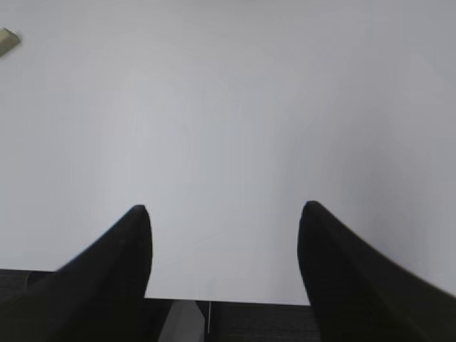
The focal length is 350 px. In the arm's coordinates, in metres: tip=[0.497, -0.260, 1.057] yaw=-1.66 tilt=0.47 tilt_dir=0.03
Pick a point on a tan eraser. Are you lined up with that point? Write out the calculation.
Tan eraser: pixel (8, 39)
Where the gripper would land: (236, 189)
Gap right in the image ≈ -0.248 m
Gap up in the image ≈ 0.167 m
Image right, in the arm's axes = (cos(yaw), sin(yaw)) = (cos(-1.66), sin(-1.66)) = (-0.089, -0.996)
Image up, in the arm's axes = (-sin(yaw), cos(yaw)) = (0.996, -0.089)
Move = gap right · image right + gap up · image up = -0.248 · (-0.089, -0.996) + 0.167 · (0.996, -0.089) = (0.188, 0.232) m
New position = tip + move = (0.497, -0.260) + (0.188, 0.232) = (0.685, -0.028) m
Distance to move = √(0.188² + 0.232²) = 0.299 m
Lined up (within 0.02 m)? 0.299 ≥ 0.02, so no
